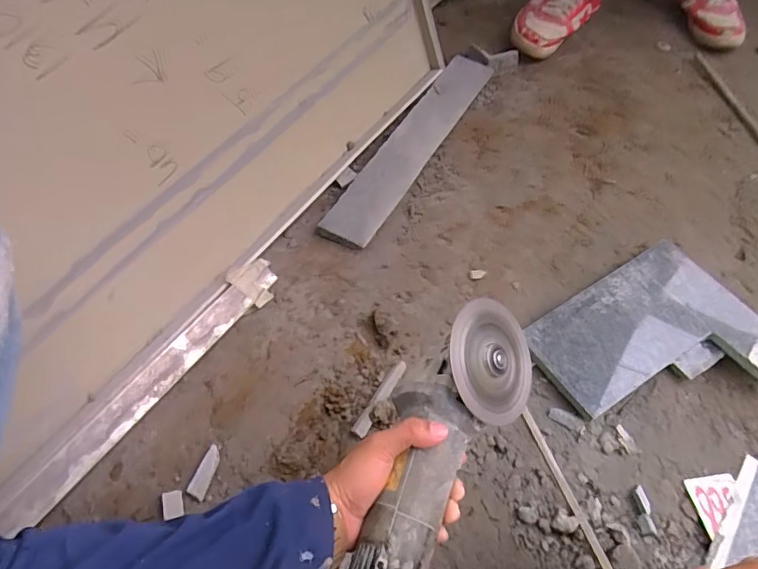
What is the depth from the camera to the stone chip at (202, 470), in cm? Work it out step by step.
Edges: (216, 445), (191, 496)
Real size across the line of sight: about 6.6 cm
Size in pixels = sqrt((216 - 191)^2 + (496 - 445)^2) = 57 px
Focal length: about 490 px
Depth = focal length * real size / size in pixels = 490 * 6.6 / 57 = 56.7 cm
